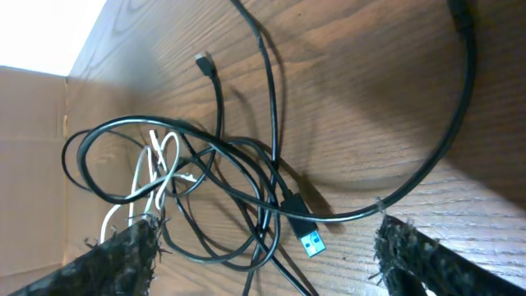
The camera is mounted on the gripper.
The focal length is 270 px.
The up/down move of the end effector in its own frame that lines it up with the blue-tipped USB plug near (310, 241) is 6.1 centimeters down.
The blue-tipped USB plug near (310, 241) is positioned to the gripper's right.
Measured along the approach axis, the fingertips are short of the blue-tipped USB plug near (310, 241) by 6.4 centimeters.
